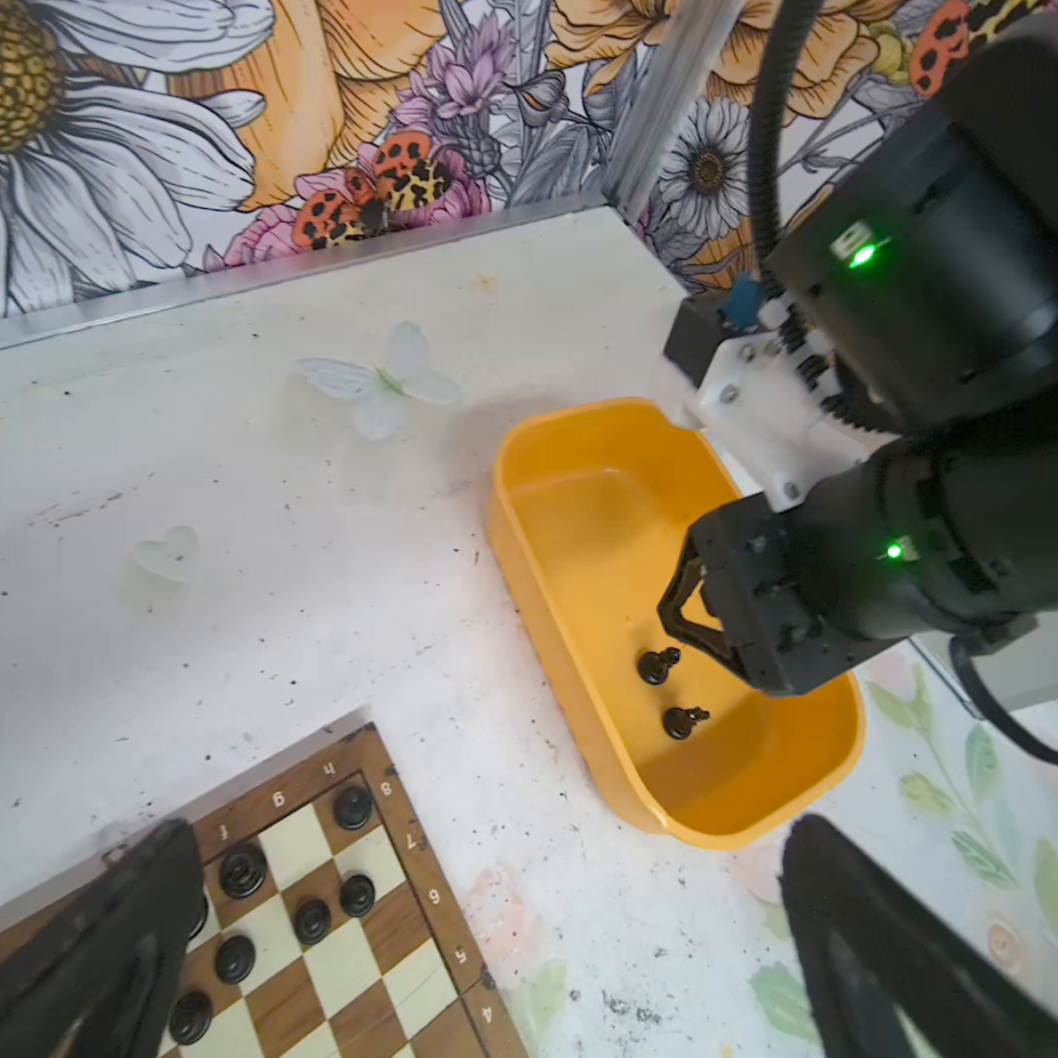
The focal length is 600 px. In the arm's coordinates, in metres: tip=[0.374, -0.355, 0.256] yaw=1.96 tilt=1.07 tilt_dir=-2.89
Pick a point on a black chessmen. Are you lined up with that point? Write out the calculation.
Black chessmen: at (359, 887)
Going straight down, the gripper lands at: (368, 914)
Gap right in the image ≈ -0.005 m
Gap up in the image ≈ 0.010 m
Image right, in the arm's axes = (cos(yaw), sin(yaw)) = (cos(1.96), sin(1.96)) = (-0.379, 0.925)
Image up, in the arm's axes = (-sin(yaw), cos(yaw)) = (-0.925, -0.379)
Move = gap right × image right + gap up × image up = -0.005 × (-0.379, 0.925) + 0.010 × (-0.925, -0.379) = (-0.007, -0.008) m
Target = tip + move = (0.374, -0.355) + (-0.007, -0.008) = (0.367, -0.363) m
Distance to move = √((-0.007)² + (-0.008)²) = 0.011 m
Lined up (within 0.02 m)? 0.011 < 0.02, so yes
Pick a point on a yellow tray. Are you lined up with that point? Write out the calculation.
Yellow tray: at (609, 480)
Going straight down, the gripper lands at: (368, 914)
Gap right in the image ≈ 0.152 m
Gap up in the image ≈ 0.261 m
Image right, in the arm's axes = (cos(yaw), sin(yaw)) = (cos(1.96), sin(1.96)) = (-0.379, 0.925)
Image up, in the arm's axes = (-sin(yaw), cos(yaw)) = (-0.925, -0.379)
Move = gap right × image right + gap up × image up = 0.152 × (-0.379, 0.925) + 0.261 × (-0.925, -0.379) = (-0.299, 0.042) m
Target = tip + move = (0.374, -0.355) + (-0.299, 0.042) = (0.075, -0.313) m
Distance to move = √((-0.299)² + 0.042²) = 0.302 m
Lined up (within 0.02 m)? 0.302 ≥ 0.02, so no
